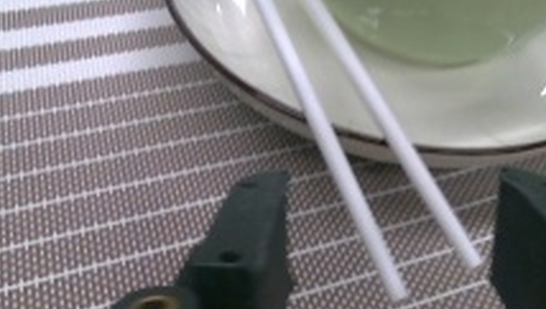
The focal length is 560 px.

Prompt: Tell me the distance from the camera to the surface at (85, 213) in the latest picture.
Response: ~0.171 metres

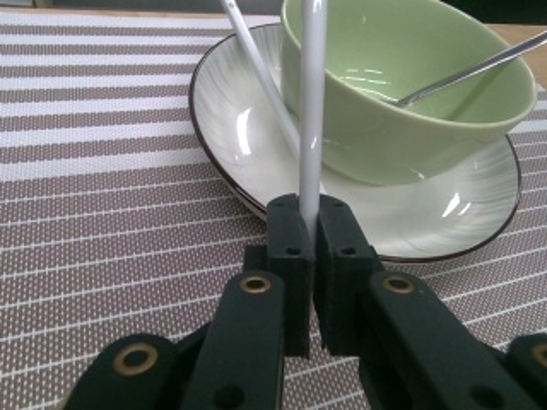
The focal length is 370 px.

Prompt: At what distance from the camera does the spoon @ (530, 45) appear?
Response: ~0.182 metres

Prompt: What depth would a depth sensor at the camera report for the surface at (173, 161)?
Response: ~0.195 metres

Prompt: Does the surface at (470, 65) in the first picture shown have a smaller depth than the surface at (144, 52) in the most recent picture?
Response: Yes

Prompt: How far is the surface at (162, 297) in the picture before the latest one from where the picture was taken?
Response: ~0.072 metres

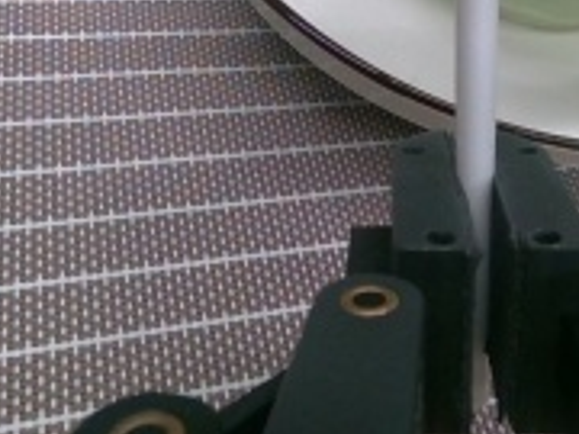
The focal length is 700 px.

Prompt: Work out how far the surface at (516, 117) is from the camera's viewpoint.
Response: ~0.164 metres

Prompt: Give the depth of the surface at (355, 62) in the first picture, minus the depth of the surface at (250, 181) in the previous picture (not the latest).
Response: -0.026 metres

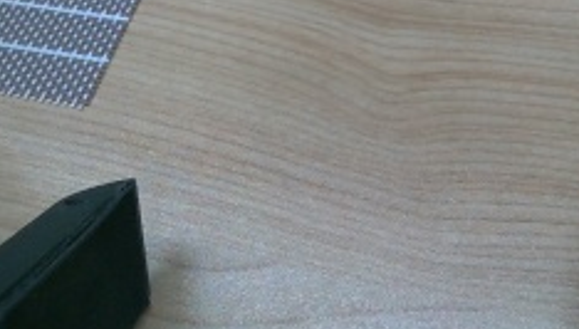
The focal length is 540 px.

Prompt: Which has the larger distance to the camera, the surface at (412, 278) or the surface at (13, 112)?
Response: The surface at (13, 112)

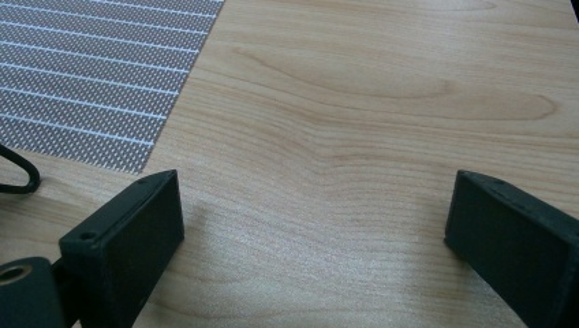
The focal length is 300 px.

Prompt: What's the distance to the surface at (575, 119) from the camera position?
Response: ~0.121 metres

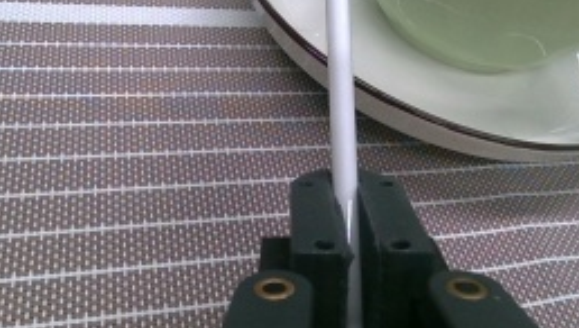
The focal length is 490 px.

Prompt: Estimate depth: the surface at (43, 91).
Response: ~0.159 metres

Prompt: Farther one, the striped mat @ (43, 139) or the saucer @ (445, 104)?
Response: The saucer

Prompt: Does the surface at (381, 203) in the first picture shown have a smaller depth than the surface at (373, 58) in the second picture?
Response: Yes

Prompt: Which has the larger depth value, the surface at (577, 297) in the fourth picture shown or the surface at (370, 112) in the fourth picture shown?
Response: The surface at (370, 112) in the fourth picture shown

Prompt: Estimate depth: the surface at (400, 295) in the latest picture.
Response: ~0.077 metres

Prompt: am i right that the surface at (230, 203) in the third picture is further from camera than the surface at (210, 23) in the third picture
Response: No

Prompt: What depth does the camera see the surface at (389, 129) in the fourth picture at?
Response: ~0.115 metres

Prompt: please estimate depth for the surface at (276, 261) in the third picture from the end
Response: ~0.105 metres

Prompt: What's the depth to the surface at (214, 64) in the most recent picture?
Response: ~0.181 metres

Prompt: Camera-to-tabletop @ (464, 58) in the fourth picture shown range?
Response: ~0.122 metres

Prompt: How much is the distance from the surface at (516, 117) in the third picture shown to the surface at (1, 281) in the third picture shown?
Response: ~0.116 metres

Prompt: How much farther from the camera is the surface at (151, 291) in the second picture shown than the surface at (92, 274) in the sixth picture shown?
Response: 0.027 metres

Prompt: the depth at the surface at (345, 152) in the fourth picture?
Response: ~0.114 metres

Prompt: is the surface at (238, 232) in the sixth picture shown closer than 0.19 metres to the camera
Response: Yes

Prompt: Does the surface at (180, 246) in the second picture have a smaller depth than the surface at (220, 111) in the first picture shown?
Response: Yes

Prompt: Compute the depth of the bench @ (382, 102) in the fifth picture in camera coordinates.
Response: ~0.124 metres

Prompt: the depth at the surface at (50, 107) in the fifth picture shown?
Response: ~0.124 metres

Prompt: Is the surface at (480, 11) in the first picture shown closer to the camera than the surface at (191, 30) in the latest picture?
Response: Yes

